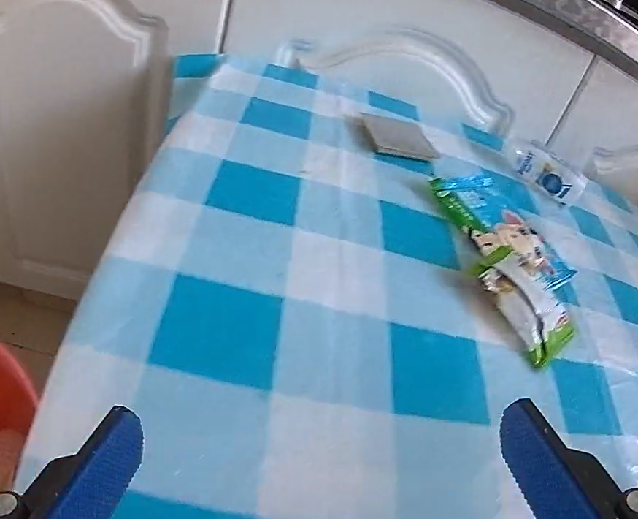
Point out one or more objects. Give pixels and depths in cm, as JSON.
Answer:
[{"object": "small plastic bottle", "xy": [546, 174], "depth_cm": 40.6}, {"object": "green-and-white wrapper", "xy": [531, 316], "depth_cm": 24.6}, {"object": "blue cartoon-cow packet", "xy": [502, 232], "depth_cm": 31.1}, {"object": "grey flat square", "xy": [396, 138], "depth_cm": 37.9}]

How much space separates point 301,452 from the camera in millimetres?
171

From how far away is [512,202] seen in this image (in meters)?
0.385

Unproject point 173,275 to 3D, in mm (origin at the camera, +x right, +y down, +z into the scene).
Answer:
(-73, 8, 217)

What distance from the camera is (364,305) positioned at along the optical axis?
0.240 metres

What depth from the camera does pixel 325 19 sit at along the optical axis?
1.379ft

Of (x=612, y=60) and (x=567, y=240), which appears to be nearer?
(x=567, y=240)

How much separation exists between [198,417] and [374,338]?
9.9 cm

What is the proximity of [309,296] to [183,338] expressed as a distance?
0.231 feet

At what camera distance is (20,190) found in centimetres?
56.2

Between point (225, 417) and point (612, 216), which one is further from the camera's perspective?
point (612, 216)

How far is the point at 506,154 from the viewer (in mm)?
469

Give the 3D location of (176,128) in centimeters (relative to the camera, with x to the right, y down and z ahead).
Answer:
(-10.8, -10.0, 31.8)

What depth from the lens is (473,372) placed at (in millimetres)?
227

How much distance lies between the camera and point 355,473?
0.558 feet

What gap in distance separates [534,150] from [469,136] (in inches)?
3.27

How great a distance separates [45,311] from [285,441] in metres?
0.817

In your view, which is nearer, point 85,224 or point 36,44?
point 36,44
